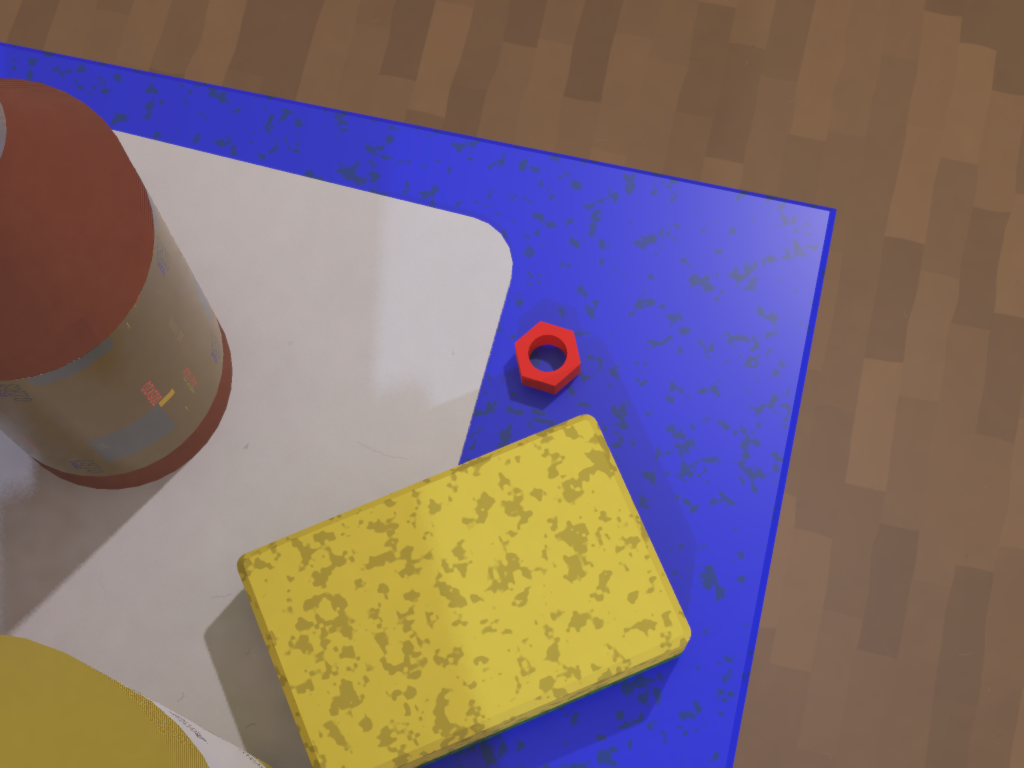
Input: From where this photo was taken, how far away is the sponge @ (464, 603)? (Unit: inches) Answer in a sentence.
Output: The camera is 17.2 inches from the sponge @ (464, 603).
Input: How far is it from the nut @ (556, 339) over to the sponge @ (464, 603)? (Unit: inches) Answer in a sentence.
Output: My estimate is 3.2 inches.
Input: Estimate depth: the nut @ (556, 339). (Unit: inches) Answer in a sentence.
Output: It's 18.8 inches away.
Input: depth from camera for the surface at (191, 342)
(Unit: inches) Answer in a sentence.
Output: The depth is 16.9 inches.
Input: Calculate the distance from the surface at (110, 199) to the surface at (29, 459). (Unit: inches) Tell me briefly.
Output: Close to 5.3 inches.
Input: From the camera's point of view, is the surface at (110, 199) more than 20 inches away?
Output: no
